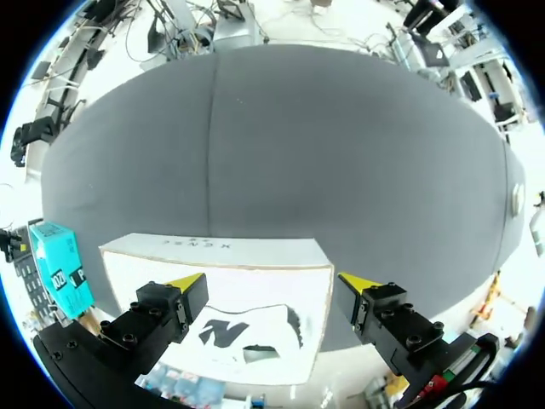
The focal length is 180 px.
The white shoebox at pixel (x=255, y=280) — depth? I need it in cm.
19.2 centimetres
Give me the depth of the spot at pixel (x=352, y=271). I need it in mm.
296 millimetres
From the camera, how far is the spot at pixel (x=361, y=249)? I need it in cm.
28.9 centimetres
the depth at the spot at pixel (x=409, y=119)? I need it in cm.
25.4 centimetres
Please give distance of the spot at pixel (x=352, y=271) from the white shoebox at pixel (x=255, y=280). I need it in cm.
19.9 centimetres
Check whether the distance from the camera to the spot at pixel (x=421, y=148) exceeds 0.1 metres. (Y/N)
Y
